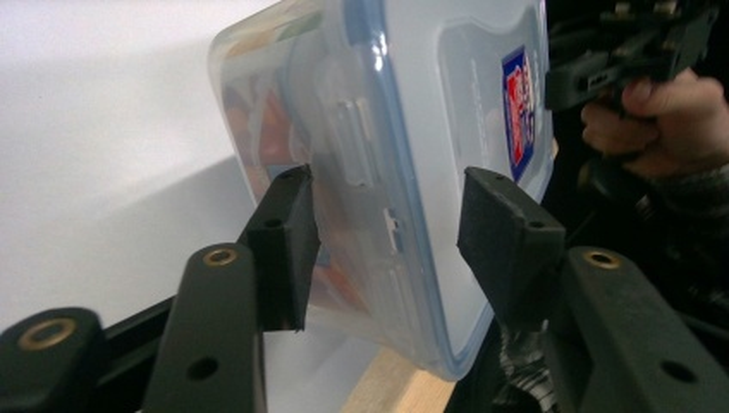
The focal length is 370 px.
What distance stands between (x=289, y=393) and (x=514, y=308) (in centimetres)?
9.6

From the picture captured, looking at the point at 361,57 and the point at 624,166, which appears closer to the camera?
the point at 361,57

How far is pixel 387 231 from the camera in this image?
0.10 meters

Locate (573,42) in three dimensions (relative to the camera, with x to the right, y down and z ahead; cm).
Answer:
(14.5, -11.4, 25.7)

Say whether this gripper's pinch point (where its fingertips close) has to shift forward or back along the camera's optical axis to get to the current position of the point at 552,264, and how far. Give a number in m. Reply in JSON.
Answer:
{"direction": "back", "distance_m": 0.035}

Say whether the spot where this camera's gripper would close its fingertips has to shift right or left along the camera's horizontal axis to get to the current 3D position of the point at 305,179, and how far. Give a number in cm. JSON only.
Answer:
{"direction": "left", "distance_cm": 2.6}

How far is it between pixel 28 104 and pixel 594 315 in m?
0.18

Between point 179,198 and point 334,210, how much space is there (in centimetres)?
7.2

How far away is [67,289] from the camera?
113 millimetres

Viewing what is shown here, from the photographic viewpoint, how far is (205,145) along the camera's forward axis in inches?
6.52

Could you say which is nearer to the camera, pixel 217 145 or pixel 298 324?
pixel 298 324

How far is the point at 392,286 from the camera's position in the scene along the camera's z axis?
11.3 cm

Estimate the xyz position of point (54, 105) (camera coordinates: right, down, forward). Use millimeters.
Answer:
(-113, -37, 135)

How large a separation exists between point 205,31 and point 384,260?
0.540ft

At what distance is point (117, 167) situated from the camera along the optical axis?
0.14 metres

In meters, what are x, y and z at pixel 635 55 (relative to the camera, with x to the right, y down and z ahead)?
(0.159, -0.089, 0.218)

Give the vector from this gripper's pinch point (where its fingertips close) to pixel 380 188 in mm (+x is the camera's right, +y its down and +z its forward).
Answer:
(-6, -7, -11)

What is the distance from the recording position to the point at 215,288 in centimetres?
6.5

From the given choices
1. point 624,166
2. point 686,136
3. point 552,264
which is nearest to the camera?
point 552,264

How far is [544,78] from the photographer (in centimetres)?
22.1

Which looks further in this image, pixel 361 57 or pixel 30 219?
pixel 30 219

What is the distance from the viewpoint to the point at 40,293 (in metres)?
0.11

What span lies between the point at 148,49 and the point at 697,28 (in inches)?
11.90

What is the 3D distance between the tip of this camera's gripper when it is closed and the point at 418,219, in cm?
1.2

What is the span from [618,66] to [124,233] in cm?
26.5

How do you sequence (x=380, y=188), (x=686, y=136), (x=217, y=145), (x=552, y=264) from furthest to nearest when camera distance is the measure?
(x=686, y=136), (x=217, y=145), (x=380, y=188), (x=552, y=264)

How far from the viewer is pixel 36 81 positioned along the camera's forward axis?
0.14m
